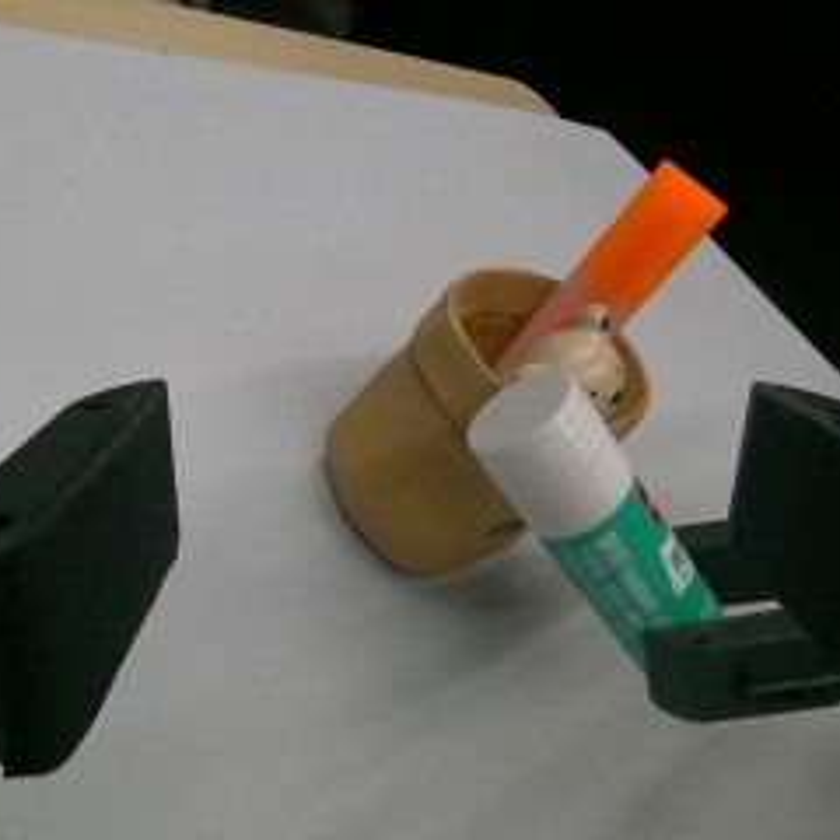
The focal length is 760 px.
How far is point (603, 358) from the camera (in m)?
0.189
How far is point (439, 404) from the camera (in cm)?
21.4
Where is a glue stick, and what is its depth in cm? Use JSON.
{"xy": [547, 449], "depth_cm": 15.1}
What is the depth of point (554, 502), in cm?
15.5
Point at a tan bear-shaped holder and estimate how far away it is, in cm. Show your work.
Location: (425, 505)
Edges: (412, 568), (453, 284)
Apparent size = √((453 - 412)² + (568 - 284)²) = 287 px
True size ≈ 8.8 cm
Distance = focal length · true size / apparent size = 760 · 8.8 / 287 = 23.3 cm
